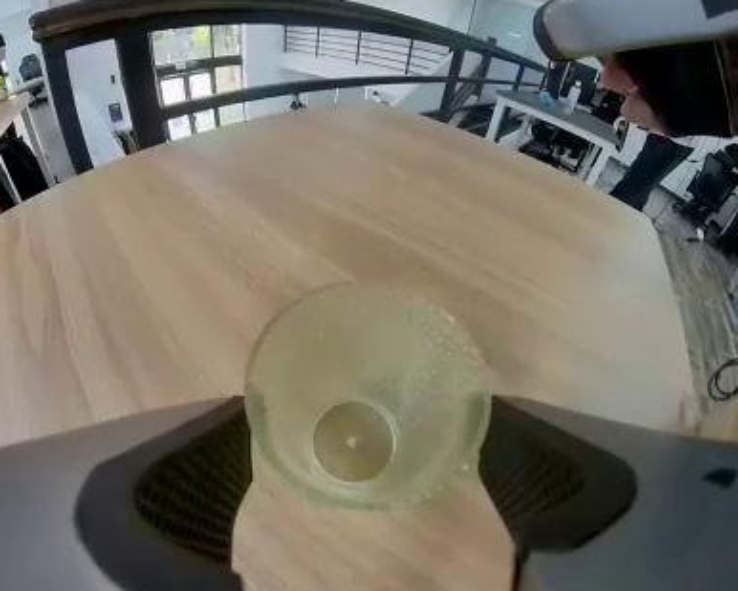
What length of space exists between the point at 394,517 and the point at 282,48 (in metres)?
8.602

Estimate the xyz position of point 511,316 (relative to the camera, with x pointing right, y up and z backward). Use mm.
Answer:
(124, -20, -238)

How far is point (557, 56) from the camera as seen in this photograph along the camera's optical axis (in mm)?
85

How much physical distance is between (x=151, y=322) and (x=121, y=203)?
0.680 ft

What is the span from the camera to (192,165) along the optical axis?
0.348 metres

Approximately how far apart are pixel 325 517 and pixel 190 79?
7.874 metres

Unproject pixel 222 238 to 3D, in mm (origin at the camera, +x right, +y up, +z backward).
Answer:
(-143, 54, -258)

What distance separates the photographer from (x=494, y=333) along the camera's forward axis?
223mm

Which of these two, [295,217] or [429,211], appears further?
[429,211]

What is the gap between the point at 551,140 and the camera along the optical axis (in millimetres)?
2610

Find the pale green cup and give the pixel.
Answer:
[368, 393]

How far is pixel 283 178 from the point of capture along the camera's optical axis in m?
0.346

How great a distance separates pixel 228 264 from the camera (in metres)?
0.236

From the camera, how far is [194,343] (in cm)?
18.5

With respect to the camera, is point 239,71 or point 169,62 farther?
point 239,71

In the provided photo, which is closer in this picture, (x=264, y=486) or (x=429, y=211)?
(x=264, y=486)

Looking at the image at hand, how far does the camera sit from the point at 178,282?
21.6cm

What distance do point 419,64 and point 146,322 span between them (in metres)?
6.518
